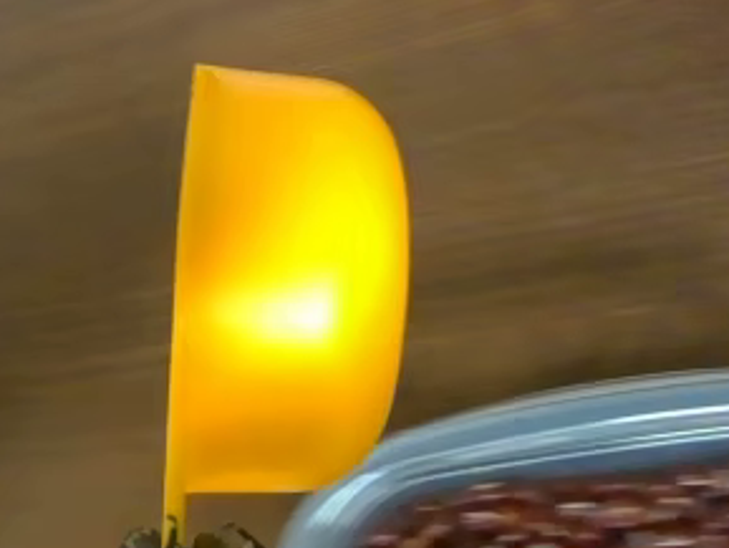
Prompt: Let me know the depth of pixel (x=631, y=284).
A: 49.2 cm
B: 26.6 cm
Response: B: 26.6 cm

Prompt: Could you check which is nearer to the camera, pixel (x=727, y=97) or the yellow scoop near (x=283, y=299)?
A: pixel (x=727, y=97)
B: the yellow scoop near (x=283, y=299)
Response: B: the yellow scoop near (x=283, y=299)

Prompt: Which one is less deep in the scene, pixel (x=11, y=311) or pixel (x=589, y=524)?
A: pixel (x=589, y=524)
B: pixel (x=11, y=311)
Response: A: pixel (x=589, y=524)

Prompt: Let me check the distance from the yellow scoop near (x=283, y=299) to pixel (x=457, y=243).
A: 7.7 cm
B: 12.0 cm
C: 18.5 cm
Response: C: 18.5 cm

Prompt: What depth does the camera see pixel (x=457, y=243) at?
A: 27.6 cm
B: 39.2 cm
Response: A: 27.6 cm

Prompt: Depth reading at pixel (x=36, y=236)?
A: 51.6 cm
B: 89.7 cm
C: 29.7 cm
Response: C: 29.7 cm

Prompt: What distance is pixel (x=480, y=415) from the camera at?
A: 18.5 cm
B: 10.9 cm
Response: A: 18.5 cm

